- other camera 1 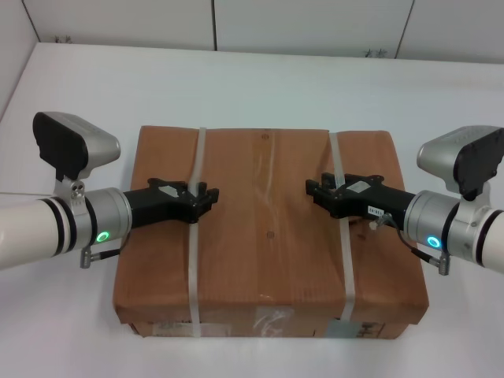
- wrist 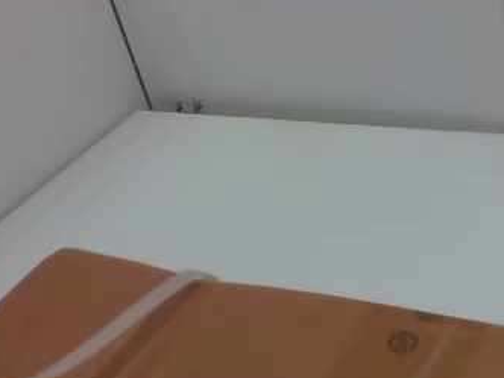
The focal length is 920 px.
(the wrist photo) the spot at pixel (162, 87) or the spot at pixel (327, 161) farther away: the spot at pixel (162, 87)
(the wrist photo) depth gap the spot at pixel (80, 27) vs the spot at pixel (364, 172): 0.14 meters
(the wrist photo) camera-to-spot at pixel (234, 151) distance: 0.82 meters
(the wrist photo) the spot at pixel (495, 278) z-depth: 0.57 meters
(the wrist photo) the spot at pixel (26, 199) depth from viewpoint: 0.84 meters
